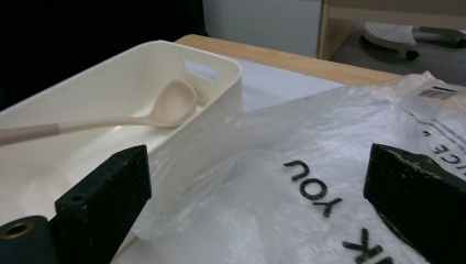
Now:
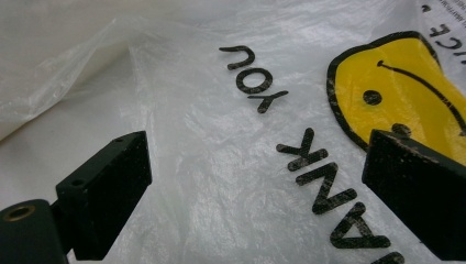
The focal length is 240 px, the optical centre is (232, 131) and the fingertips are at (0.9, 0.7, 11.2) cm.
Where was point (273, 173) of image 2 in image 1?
out of view
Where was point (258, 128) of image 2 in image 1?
[326, 228]
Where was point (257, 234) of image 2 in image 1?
out of view
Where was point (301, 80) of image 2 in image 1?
[348, 189]
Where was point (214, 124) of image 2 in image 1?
[294, 227]
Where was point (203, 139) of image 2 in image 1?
[288, 238]
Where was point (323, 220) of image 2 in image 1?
out of view
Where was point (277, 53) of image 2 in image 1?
[325, 166]
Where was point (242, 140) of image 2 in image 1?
[316, 238]
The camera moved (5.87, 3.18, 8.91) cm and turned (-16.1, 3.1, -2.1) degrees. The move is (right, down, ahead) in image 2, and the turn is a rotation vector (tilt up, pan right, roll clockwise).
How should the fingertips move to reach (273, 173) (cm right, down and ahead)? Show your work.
Match in image 1: out of view, so can't triangulate
Depth ≈ 14.7 cm
Right of the camera = (x − centre x) × depth / focal length = (273 − 232) × 14.7 / 240 = 2.5 cm
Down from the camera = (y − centre y) × depth / focal length = (173 − 131) × 14.7 / 240 = 2.6 cm
Offset = (right, down, depth) − fingertips = (2.5, 2.6, 14.7) − (0.9, 0.7, 11.2) = (1.6, 1.9, 3.5) cm
Between the fingers? no
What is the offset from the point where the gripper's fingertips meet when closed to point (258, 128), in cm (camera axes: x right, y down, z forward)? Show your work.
Match in image 1: (326, 228)
Lens distortion: small
With the camera's turn undone = (326, 228) rotated by (16.1, -3.1, 2.1) degrees = (303, 158)
Shift in x = 303 − 258 = 45 px
Pixels from centre = 303 − 232 = 71 px
Depth = (focal length × move right − pixels from centre × move ahead) / shift = (240 × 5.87 − 71 × 8.91) / 45 = (1408.8 − 632.61) / 45 = 776.19 / 45 = 17.2 cm
Right of the camera = (x − centre x) × depth / focal length = (258 − 232) × 17.2 / 240 = 1.9 cm
Down from the camera = (y − centre y) × depth / focal length = (128 − 131) × 17.2 / 240 = -0.2 cm
Offset = (right, down, depth) − fingertips = (1.9, -0.2, 17.2) − (0.9, 0.7, 11.2) = (1.0, -0.9, 6.0) cm
Between the fingers? no
